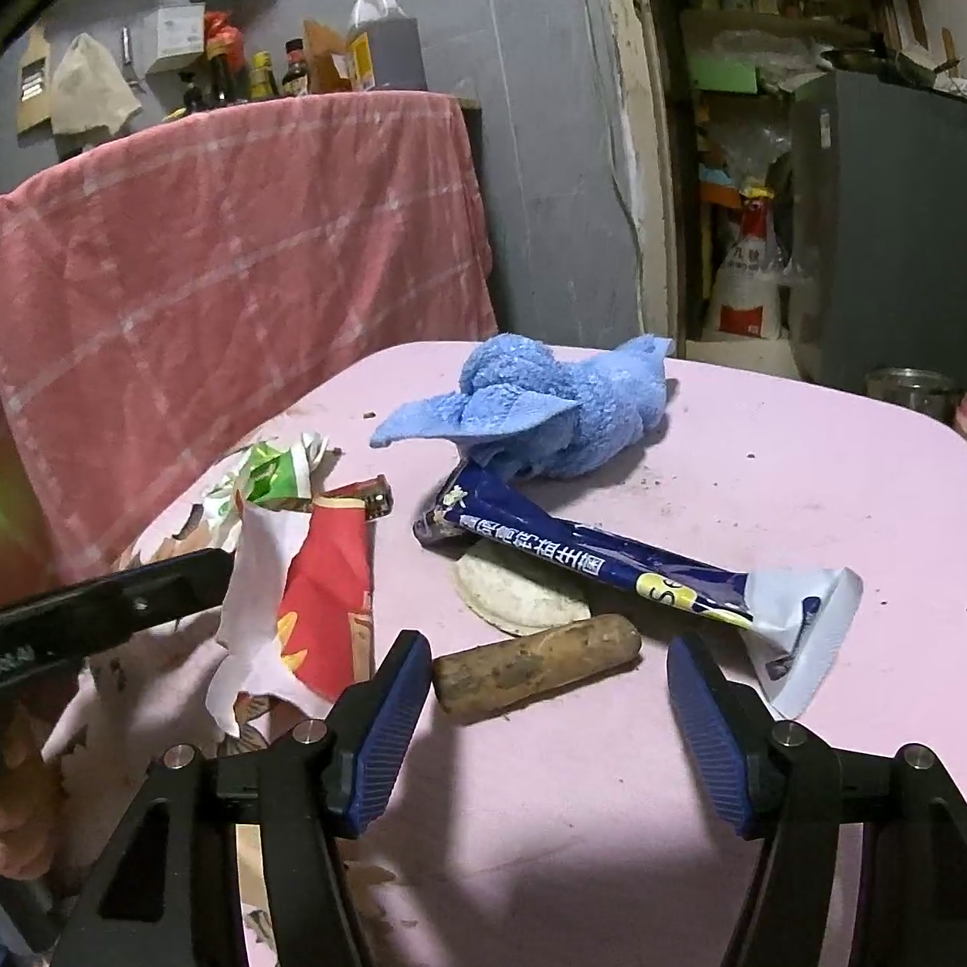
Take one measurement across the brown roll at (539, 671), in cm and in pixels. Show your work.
Real size ≈ 1.6 cm
Opposite edges: (530, 636), (545, 692)
Size in pixels = sqrt((545 - 530)^2 + (692 - 636)^2) = 58 px
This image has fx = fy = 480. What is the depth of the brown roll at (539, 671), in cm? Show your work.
Depth = focal length * real size / size in pixels = 480 * 1.6 / 58 = 13.2 cm
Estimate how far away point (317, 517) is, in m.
0.175
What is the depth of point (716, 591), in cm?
12.6
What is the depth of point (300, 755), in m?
0.067
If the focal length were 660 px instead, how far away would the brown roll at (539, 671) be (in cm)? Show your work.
Depth = focal length * real size / size in pixels = 660 * 1.6 / 58 = 18.2 cm
